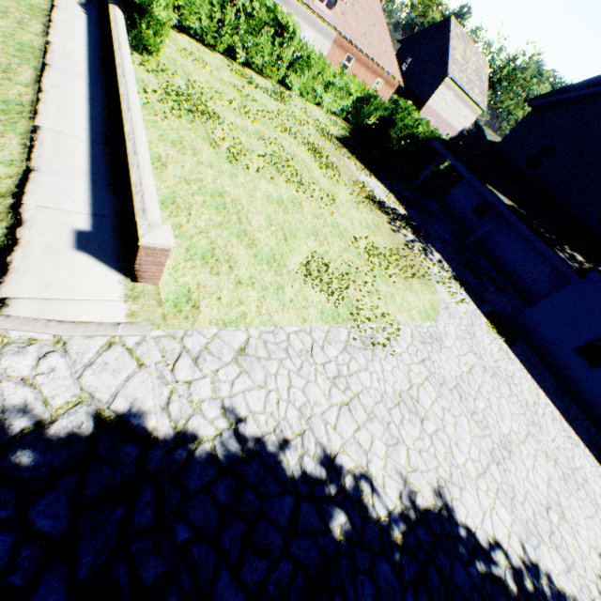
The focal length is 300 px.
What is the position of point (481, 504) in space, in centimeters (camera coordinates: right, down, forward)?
(338, 382, 562)

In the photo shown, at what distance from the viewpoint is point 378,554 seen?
407cm

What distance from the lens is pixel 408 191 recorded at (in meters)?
18.4

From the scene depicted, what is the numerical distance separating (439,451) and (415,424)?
640 millimetres

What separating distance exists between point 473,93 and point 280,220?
47.8m

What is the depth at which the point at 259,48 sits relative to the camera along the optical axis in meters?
15.0

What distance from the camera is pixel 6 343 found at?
3.30m

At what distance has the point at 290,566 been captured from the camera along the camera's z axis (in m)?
3.46

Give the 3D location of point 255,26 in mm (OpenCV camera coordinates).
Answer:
(-2163, -13273, 14570)

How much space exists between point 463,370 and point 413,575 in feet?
18.0

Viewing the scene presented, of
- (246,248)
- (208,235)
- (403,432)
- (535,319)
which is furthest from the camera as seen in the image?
(535,319)

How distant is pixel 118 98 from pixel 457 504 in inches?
425

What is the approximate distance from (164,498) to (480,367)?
8975 mm

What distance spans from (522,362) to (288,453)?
10707mm

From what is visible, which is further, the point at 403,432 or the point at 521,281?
the point at 521,281

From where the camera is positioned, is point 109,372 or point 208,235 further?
point 208,235

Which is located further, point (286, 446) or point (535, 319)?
point (535, 319)

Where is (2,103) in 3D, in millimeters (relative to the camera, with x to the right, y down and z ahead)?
(-5298, -3496, 5340)

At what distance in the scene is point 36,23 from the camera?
7.57 m

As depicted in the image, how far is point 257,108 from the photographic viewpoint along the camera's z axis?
42.7ft

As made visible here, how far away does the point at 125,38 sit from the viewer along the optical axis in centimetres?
809

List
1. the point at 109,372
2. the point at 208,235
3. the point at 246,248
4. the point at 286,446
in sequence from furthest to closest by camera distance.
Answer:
1. the point at 246,248
2. the point at 208,235
3. the point at 286,446
4. the point at 109,372

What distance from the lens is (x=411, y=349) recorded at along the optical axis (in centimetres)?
764
